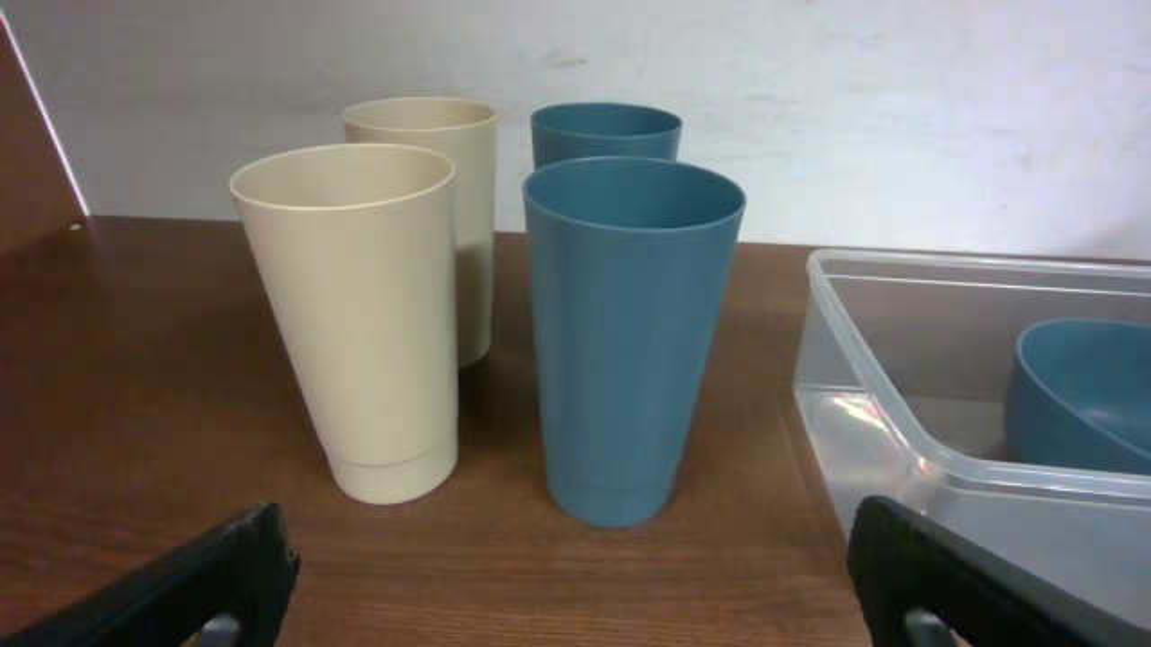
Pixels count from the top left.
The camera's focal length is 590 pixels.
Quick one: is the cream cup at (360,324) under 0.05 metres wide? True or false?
False.
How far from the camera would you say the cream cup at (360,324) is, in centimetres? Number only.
24.1
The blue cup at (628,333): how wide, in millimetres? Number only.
74
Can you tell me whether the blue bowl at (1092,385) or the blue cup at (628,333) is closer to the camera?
blue cup
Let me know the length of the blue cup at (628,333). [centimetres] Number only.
17.8
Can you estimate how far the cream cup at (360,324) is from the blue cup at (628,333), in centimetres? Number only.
11.0
